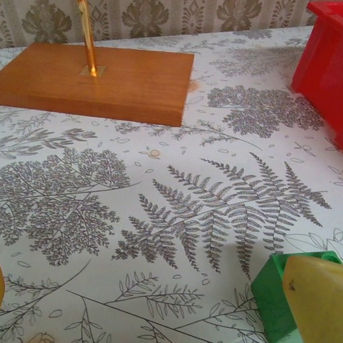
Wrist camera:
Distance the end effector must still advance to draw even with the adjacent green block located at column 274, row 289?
2.7 centimetres
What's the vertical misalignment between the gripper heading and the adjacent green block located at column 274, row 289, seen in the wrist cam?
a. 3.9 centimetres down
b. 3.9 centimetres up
a
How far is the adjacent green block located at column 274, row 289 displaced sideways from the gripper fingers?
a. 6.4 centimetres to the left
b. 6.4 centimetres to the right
b
